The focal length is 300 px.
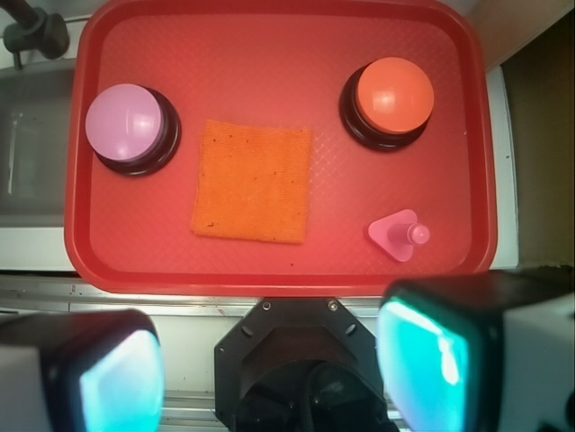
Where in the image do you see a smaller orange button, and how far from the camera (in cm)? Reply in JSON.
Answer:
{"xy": [392, 94], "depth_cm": 25.4}

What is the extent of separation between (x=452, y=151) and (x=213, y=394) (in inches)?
13.07

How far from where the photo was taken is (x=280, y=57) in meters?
0.290

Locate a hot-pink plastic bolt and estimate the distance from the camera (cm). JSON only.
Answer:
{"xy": [400, 235], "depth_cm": 26.6}

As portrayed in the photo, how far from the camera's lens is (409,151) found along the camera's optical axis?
287 millimetres

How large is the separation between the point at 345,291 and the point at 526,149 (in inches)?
9.22

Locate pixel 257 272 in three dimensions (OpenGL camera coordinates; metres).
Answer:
(-0.015, -0.048, -0.278)

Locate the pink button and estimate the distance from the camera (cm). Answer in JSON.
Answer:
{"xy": [125, 121], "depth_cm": 25.2}

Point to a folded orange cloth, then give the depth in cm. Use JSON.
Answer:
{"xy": [254, 181], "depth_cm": 27.0}

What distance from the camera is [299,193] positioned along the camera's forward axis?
0.275 meters

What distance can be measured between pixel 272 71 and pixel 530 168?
10.84 inches

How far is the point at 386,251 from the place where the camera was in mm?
275

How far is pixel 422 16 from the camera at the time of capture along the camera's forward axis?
287 millimetres

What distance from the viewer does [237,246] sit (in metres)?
0.279

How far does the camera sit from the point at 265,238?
0.894ft

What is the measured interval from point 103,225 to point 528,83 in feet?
1.447

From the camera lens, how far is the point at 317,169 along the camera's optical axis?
284 mm

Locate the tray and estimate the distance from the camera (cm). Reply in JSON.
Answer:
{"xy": [270, 270], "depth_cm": 27.8}

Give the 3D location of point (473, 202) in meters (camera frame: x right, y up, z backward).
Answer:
(0.197, 0.018, -0.283)
